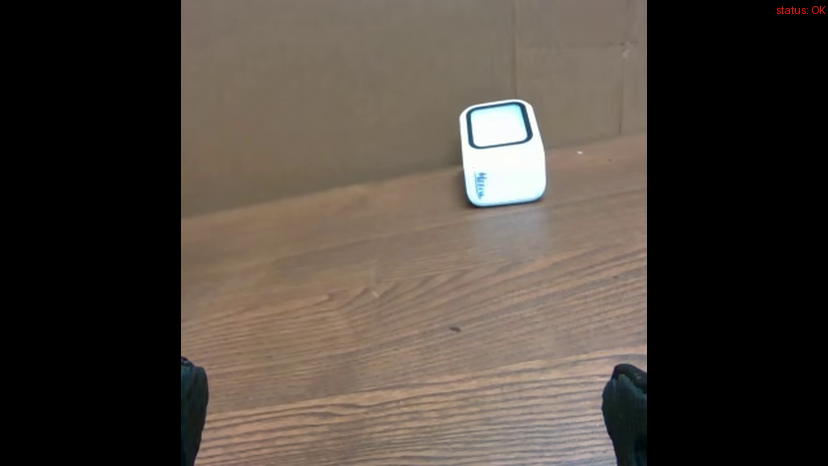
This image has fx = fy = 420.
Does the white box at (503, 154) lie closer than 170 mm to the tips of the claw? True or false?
false
